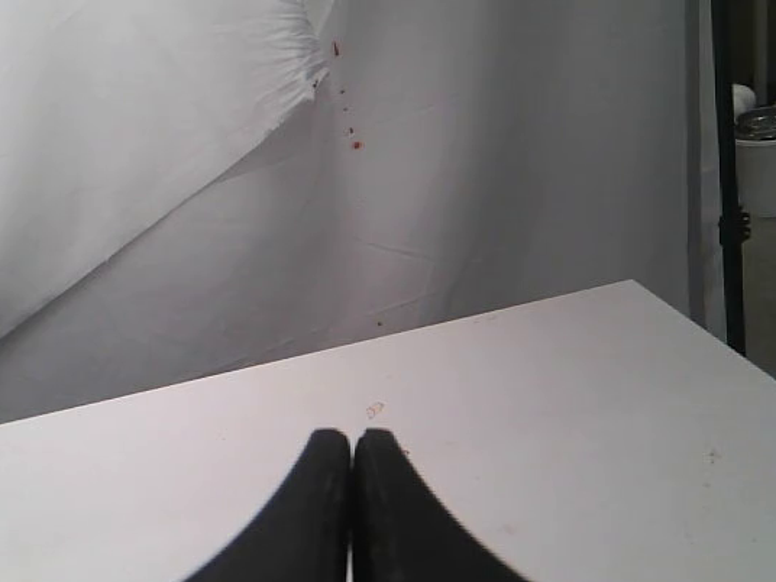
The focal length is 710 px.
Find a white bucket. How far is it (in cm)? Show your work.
Pixel: (769, 165)
Opposite edges: (770, 141), (770, 216)
Span in pixels = 216 - 141 = 75 px
True span ≈ 25.6 cm
Depth = focal length * true span / span in pixels = 710 * 25.6 / 75 = 242.3 cm
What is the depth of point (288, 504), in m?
0.089
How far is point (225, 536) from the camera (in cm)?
46.3
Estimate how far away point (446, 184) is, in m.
0.956
